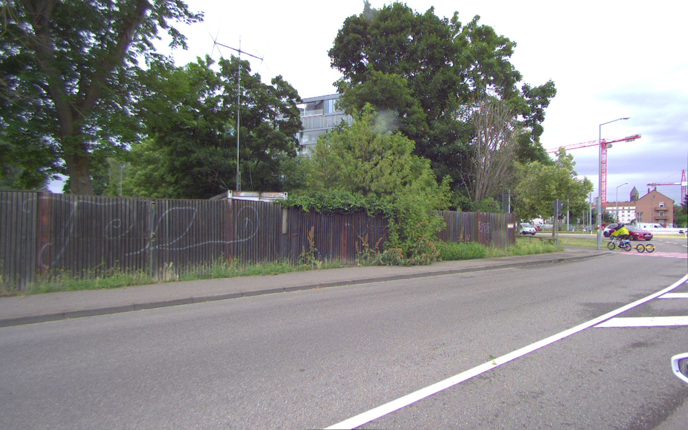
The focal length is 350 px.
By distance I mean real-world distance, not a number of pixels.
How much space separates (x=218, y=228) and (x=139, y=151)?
38186mm

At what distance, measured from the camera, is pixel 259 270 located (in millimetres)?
9884

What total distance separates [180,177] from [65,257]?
64.9ft

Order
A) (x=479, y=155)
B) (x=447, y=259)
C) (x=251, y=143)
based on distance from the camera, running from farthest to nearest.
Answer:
(x=251, y=143) > (x=479, y=155) > (x=447, y=259)

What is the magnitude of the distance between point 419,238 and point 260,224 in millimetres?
5613

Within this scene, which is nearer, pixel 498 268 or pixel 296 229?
pixel 296 229

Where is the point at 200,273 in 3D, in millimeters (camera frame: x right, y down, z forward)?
(-3860, 1425, 9286)

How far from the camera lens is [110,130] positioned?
1353cm

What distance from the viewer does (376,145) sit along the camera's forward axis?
51.9 ft

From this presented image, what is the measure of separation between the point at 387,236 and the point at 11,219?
34.8ft

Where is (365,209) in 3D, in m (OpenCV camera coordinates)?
(0.68, -0.29, 12.55)

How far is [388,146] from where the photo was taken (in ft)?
57.0

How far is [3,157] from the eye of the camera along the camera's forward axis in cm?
1543

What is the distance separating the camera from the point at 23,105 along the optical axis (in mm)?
13251

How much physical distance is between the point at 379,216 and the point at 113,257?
8476 mm

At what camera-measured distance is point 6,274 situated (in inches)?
284

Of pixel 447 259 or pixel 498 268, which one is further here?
pixel 447 259

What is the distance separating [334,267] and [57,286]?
6.74 meters

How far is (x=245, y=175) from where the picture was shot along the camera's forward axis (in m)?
28.2

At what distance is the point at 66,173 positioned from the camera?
15.1 metres

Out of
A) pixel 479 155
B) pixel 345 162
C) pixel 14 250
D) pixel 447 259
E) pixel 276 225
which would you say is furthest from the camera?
pixel 479 155

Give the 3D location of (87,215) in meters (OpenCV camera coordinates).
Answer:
(-5.85, -0.04, 7.98)
